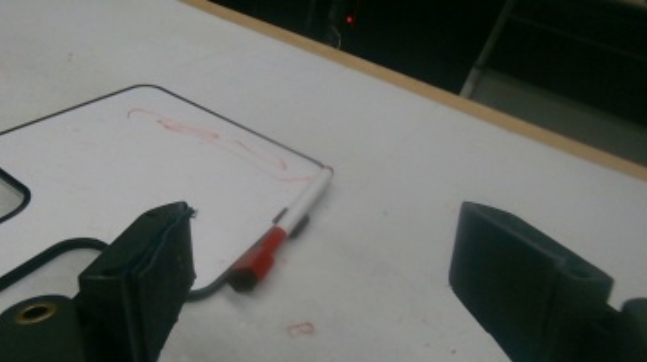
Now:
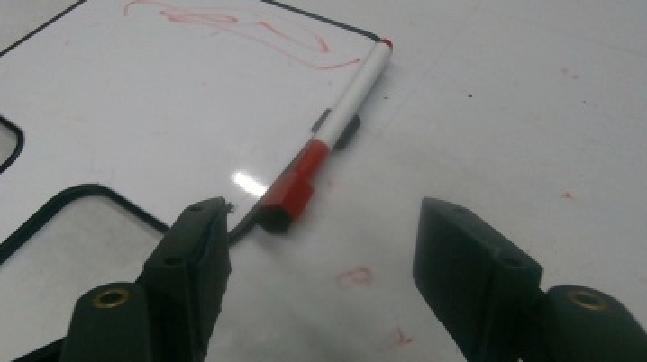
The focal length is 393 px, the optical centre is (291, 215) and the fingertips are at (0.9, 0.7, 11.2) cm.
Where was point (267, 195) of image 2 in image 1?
[239, 261]
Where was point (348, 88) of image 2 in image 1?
[301, 195]
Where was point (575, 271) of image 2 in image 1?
[453, 337]
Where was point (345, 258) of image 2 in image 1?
[294, 315]
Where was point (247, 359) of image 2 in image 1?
out of view
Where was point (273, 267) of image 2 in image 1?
[238, 317]
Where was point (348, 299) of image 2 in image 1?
[296, 345]
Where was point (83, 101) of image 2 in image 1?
[88, 175]
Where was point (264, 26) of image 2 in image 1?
[239, 144]
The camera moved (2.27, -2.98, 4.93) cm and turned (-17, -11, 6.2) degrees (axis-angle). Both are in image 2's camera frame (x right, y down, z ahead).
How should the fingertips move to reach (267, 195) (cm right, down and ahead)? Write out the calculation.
Same point in image 1: (239, 261)
Lens distortion: small
Corrected for the turn = (239, 261) rotated by (17, 11, -6.2) degrees = (314, 145)
Parallax in y = 145 - 195 = -50 px
Pixels from centre = 145 - 215 = -70 px
Depth = (focal length · move down - pixels from centre · move ahead) / parallax = (393 · (-2.98) - (-70) · 4.93) / (-50) = (-1171.14 - (-345.1)) / (-50) = -826.04 / (-50) = 16.5 cm
Right of the camera = (x - centre x) · depth / focal length = (267 - 291) · 16.5 / 393 = -1.0 cm
Down from the camera = (y - centre y) · depth / focal length = (195 - 215) · 16.5 / 393 = -0.8 cm
From the fingertips = (right, down, depth) - fingertips = (-1.0, -0.8, 16.5) - (0.9, 0.7, 11.2) = (-1.9, -1.5, 5.3) cm
Between the fingers? no
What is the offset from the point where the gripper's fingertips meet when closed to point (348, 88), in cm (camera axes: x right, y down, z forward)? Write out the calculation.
Same point in image 1: (301, 195)
Lens distortion: small
Corrected for the turn = (301, 195) rotated by (17, 11, -6.2) degrees = (372, 65)
Parallax in x = 372 - 348 = 24 px
Pixels from centre = 372 - 291 = 81 px
Depth = (focal length · move right - pixels from centre · move ahead) / parallax = (393 · 2.27 - 81 · 4.93) / 24 = (892.11 - 399.33) / 24 = 492.78 / 24 = 20.5 cm
Right of the camera = (x - centre x) · depth / focal length = (348 - 291) · 20.5 / 393 = 3.0 cm
Down from the camera = (y - centre y) · depth / focal length = (88 - 215) · 20.5 / 393 = -6.6 cm
From the fingertips = (right, down, depth) - fingertips = (3.0, -6.6, 20.5) - (0.9, 0.7, 11.2) = (2.1, -7.3, 9.3) cm
Between the fingers? no
